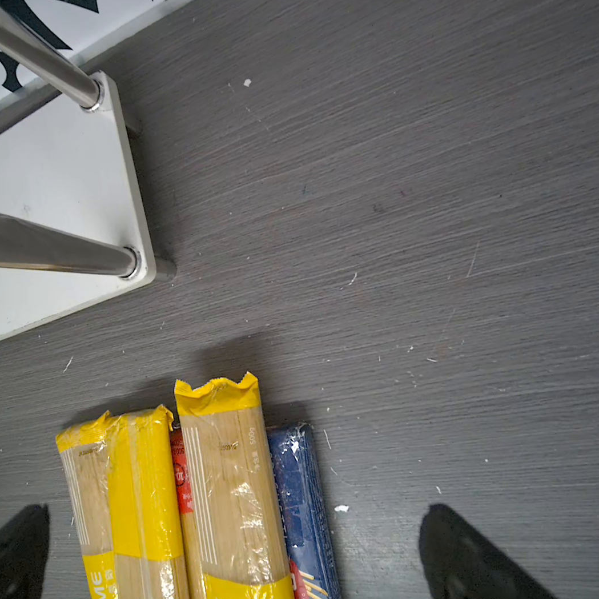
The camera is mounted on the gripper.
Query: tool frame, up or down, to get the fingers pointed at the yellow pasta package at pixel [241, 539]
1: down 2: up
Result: 1
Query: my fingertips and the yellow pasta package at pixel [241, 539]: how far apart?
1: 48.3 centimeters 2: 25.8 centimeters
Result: 2
